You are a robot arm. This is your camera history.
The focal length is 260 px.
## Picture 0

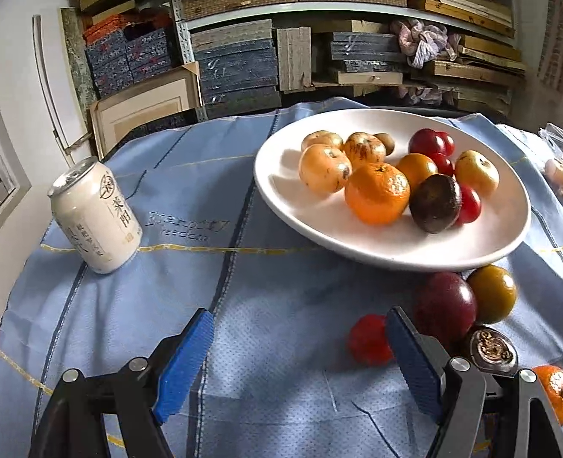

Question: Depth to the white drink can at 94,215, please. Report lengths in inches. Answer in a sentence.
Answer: The z-distance from the camera to the white drink can at 94,215 is 6.5 in.

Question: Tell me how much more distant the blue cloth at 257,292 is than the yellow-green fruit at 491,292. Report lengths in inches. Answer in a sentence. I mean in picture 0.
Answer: The front-to-back separation from the yellow-green fruit at 491,292 back to the blue cloth at 257,292 is 2.3 in.

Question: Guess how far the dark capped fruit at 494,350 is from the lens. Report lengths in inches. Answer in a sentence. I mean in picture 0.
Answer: The camera is separated from the dark capped fruit at 494,350 by 3.6 in.

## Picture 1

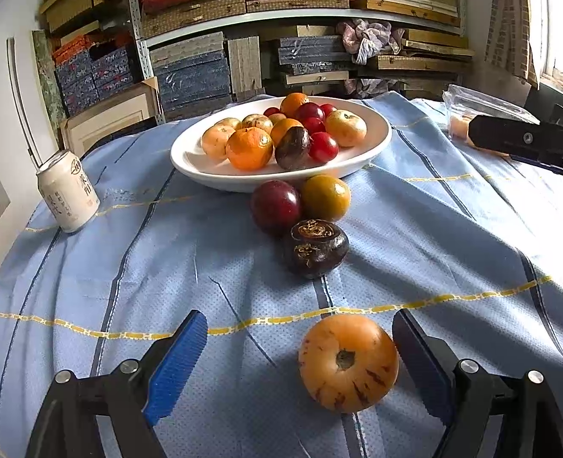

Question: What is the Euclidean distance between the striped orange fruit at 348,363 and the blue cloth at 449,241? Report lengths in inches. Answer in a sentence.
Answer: A string stretched from the striped orange fruit at 348,363 to the blue cloth at 449,241 would measure 5.3 in.

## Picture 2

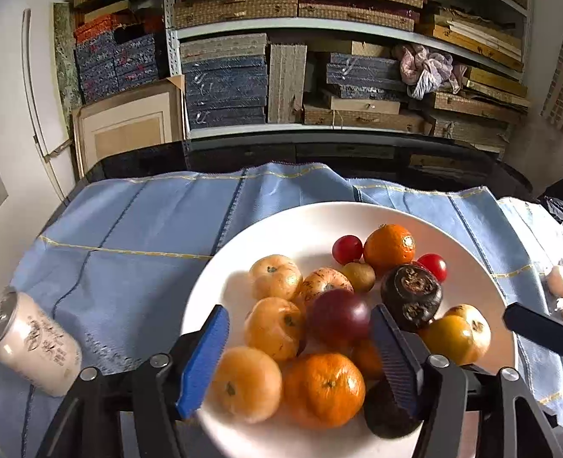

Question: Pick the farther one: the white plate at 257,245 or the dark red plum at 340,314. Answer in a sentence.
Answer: Of the white plate at 257,245 and the dark red plum at 340,314, the one sitting further away is the white plate.

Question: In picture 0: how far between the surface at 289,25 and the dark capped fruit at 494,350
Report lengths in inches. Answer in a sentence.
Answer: The Euclidean distance from the surface at 289,25 to the dark capped fruit at 494,350 measures 56.9 in.

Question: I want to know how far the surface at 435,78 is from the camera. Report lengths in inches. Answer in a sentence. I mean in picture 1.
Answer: From the lens, the surface at 435,78 is about 46.9 in away.

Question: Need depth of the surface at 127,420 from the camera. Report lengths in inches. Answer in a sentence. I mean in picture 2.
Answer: The z-distance from the camera to the surface at 127,420 is 5.2 in.

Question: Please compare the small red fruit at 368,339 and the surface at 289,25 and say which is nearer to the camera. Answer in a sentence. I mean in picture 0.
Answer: Of the small red fruit at 368,339 and the surface at 289,25, the camera is closer to the small red fruit at 368,339.

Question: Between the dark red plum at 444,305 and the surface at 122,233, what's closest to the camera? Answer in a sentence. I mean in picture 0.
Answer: Between the dark red plum at 444,305 and the surface at 122,233, the lens is nearest to the dark red plum at 444,305.

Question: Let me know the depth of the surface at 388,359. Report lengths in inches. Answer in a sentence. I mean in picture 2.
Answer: The distance between the lens and the surface at 388,359 is 3.4 in.

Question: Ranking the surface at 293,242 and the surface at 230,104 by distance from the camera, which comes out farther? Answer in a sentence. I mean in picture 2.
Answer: Seen from the camera, of the surface at 293,242 and the surface at 230,104 the further one is the surface at 230,104.

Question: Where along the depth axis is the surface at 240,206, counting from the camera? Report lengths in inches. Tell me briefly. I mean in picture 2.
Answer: The scene depth at the surface at 240,206 is 12.7 in.

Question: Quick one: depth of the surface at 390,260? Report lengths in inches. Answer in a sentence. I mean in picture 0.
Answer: The camera is separated from the surface at 390,260 by 5.1 in.

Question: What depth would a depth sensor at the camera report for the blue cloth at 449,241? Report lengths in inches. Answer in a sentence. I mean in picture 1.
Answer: The range from the camera to the blue cloth at 449,241 is 6.7 in.

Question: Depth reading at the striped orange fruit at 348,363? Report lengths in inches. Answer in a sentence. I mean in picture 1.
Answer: The distance from the camera to the striped orange fruit at 348,363 comes out to 3.8 in.

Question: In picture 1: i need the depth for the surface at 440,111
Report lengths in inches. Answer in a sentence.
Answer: Measured from the camera, the surface at 440,111 is 16.8 in away.

